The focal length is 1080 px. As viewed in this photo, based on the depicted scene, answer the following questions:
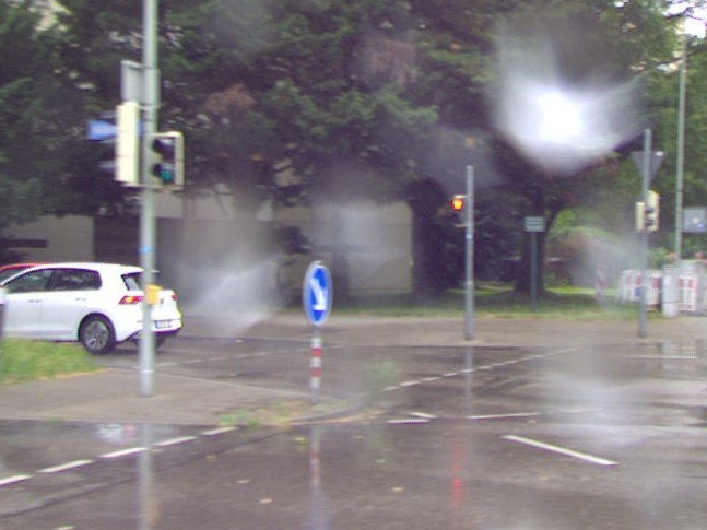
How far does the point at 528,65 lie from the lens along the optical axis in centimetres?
2636

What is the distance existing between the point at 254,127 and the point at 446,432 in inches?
662

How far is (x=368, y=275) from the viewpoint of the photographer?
4363 centimetres

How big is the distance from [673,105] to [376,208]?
14243 mm

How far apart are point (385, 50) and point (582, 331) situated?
7.91 meters

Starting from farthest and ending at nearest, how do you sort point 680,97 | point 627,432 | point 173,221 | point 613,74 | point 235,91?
point 173,221, point 680,97, point 613,74, point 235,91, point 627,432

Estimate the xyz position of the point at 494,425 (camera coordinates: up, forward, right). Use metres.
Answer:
(-1.46, 10.27, 1.33)

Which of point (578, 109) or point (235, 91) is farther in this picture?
point (578, 109)

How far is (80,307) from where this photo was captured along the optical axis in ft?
57.7

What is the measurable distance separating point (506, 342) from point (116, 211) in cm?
1614

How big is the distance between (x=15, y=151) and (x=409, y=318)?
12013 millimetres

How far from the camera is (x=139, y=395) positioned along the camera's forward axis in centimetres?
1214

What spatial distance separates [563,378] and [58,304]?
27.4ft

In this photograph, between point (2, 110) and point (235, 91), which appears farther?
point (2, 110)

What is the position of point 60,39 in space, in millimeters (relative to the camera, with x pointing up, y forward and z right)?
(5771, 28658, -7798)

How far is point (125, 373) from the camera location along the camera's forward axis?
1465 cm

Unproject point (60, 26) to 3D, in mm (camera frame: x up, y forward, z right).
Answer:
(6160, 28918, -7863)

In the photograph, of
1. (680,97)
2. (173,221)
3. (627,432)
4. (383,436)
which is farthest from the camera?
(173,221)

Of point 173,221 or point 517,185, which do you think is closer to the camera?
point 517,185

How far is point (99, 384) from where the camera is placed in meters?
13.0

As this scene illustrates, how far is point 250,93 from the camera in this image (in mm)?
27736

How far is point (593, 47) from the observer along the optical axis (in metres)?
30.0

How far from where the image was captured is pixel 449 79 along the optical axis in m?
26.2
